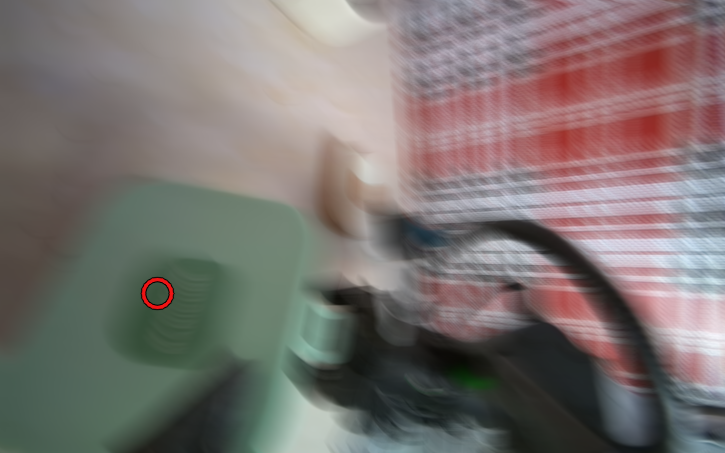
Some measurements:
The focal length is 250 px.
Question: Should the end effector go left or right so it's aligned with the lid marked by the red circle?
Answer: left

